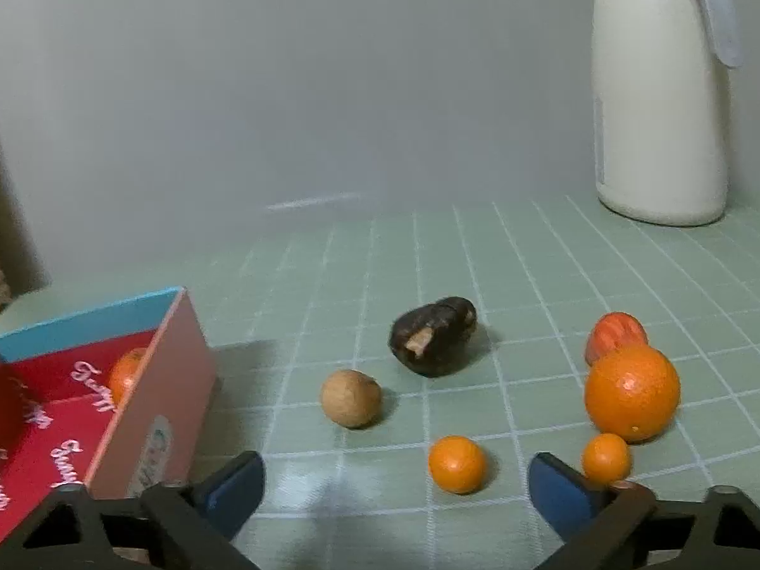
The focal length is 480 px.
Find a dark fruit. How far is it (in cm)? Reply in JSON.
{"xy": [430, 337], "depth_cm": 21.9}
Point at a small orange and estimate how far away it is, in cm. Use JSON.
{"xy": [455, 457], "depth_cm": 16.8}
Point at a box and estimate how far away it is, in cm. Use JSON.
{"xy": [26, 420], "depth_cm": 24.6}
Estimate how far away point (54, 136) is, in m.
0.438
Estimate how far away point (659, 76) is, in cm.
27.7
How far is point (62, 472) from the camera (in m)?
0.203
